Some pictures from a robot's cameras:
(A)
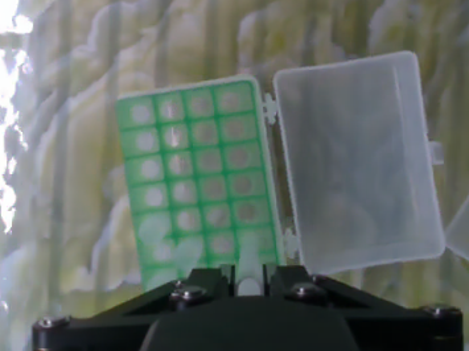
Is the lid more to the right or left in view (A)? right
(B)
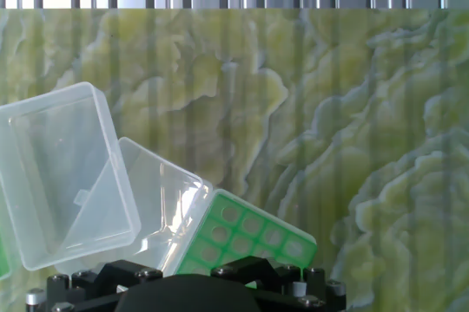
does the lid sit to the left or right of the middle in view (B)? left
